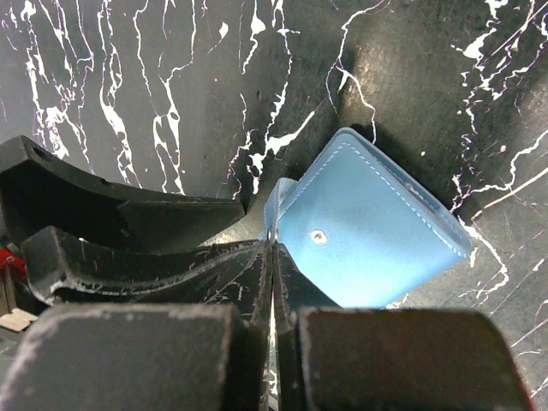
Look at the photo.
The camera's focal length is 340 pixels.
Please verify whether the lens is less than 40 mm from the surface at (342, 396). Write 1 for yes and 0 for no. 1
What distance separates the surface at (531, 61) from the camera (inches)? 4.7 in
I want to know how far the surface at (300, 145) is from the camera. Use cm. 17.9 cm
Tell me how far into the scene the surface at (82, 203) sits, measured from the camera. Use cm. 14.8 cm
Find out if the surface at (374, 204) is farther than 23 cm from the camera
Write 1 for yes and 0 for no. 0
